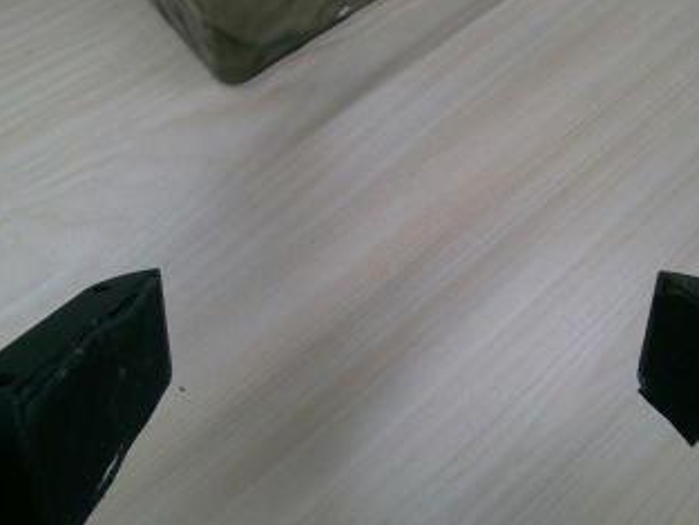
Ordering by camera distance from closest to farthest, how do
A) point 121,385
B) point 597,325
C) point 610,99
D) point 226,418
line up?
point 121,385
point 226,418
point 597,325
point 610,99

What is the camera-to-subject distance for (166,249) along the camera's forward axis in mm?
186

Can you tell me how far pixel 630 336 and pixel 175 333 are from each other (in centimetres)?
18.2

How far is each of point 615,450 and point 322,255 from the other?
0.451 ft

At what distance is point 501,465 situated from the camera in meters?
0.18

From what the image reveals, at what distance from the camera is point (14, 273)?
177mm

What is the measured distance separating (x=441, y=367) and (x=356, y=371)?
3.3cm

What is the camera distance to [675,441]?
0.623 feet

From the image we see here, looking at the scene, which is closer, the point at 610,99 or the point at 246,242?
the point at 246,242

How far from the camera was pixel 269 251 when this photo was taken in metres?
0.19

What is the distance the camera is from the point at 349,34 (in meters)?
0.22

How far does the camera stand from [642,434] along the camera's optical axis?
0.19 meters

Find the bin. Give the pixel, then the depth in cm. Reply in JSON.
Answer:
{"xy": [255, 27], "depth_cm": 18.3}

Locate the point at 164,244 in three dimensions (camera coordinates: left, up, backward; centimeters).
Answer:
(7.1, 0.7, -18.6)

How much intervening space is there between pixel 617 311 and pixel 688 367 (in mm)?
134

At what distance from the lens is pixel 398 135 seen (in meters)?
0.21

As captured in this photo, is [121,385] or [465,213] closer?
[121,385]

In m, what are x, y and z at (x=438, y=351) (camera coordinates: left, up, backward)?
(-0.035, -0.035, -0.188)
